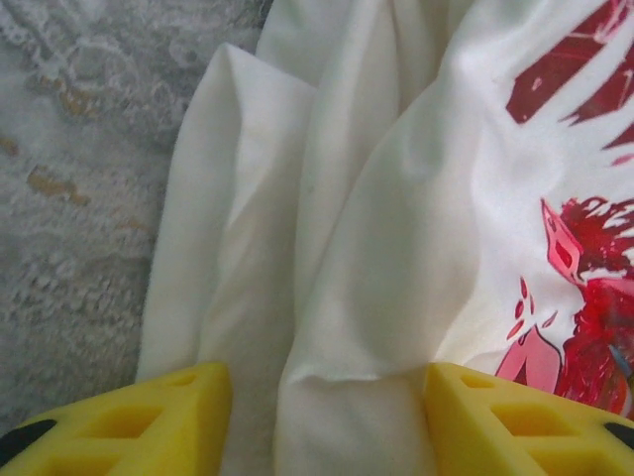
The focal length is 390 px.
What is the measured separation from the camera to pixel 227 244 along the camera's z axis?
0.299 feet

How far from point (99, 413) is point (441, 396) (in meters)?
0.065

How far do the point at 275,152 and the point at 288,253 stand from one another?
2.5 centimetres

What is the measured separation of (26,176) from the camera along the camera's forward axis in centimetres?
8.0

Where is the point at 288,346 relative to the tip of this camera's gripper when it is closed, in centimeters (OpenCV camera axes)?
(-0.9, -0.8, 0.3)

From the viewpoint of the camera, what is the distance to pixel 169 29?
0.318 feet

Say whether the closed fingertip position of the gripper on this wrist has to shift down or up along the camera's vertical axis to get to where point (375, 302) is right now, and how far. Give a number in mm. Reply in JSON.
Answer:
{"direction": "up", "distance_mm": 22}

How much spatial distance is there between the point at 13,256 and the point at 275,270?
0.055 meters

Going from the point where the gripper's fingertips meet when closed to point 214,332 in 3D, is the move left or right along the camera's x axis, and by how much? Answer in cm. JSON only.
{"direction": "left", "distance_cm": 2.7}

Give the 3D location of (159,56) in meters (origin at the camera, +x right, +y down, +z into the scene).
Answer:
(-0.040, -0.045, 0.095)

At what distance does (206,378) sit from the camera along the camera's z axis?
0.081 metres

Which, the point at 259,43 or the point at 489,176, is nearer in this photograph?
the point at 489,176

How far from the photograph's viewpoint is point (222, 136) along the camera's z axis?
9.6 centimetres

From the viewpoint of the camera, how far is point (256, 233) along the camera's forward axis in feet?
0.308

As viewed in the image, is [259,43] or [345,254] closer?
[345,254]

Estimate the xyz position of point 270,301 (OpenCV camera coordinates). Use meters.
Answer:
(-0.013, 0.016, 0.096)

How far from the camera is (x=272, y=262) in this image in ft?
0.316

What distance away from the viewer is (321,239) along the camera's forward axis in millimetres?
86

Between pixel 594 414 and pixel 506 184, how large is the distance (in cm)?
4.7

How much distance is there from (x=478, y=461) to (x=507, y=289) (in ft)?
0.145

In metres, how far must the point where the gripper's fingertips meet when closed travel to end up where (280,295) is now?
0.024

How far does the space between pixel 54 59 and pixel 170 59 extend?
0.025 m

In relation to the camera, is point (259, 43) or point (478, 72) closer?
point (478, 72)

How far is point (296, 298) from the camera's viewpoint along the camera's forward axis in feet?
0.291

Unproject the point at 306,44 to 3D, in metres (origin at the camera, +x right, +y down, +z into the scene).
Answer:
(-0.004, -0.053, 0.106)
